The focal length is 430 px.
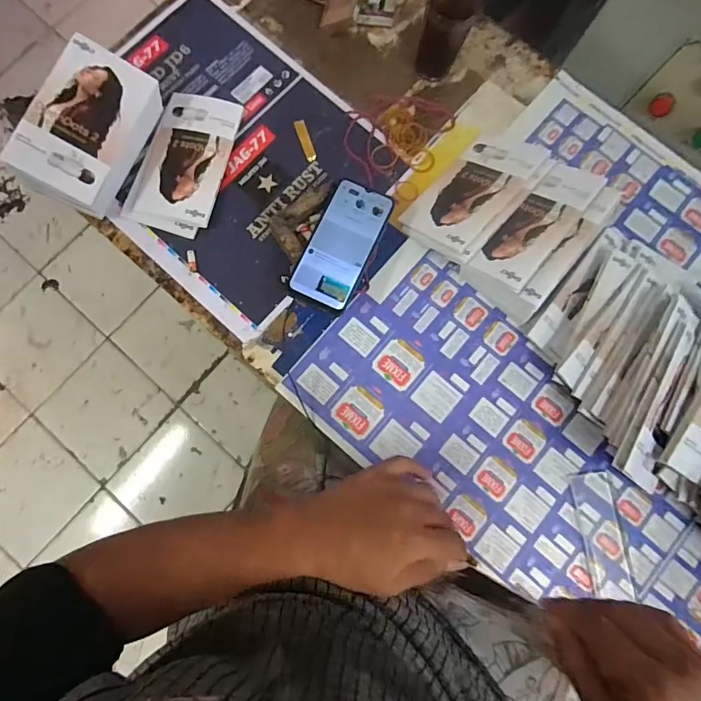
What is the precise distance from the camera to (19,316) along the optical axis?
118.9 cm

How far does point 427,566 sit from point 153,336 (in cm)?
109.6

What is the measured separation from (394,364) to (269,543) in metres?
0.278

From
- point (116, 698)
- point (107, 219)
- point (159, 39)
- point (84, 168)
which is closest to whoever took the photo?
point (116, 698)

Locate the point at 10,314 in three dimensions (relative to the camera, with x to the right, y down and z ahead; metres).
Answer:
(-1.010, -0.109, 1.190)

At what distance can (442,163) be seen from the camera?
1.917ft

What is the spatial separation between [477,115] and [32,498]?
1.411 meters

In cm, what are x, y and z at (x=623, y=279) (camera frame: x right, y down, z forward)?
(32.8, -8.7, 54.3)

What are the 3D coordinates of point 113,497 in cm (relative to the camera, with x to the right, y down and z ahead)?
(-66.6, 40.8, 115.0)

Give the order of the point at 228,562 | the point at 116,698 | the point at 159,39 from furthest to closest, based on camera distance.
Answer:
the point at 159,39 > the point at 228,562 > the point at 116,698

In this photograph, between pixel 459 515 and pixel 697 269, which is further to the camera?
pixel 697 269

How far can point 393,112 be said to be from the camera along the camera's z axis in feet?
1.945

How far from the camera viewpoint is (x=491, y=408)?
54.2cm

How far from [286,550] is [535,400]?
1.212 feet

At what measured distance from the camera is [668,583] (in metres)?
0.531

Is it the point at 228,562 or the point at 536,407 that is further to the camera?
the point at 536,407

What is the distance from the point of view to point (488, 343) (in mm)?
557

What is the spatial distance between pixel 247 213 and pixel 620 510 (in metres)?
0.593

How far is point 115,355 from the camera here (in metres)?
1.202

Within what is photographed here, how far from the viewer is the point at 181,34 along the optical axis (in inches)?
23.14

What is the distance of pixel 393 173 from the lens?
1.900ft

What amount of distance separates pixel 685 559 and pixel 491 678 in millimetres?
273

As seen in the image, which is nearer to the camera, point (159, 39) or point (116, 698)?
point (116, 698)
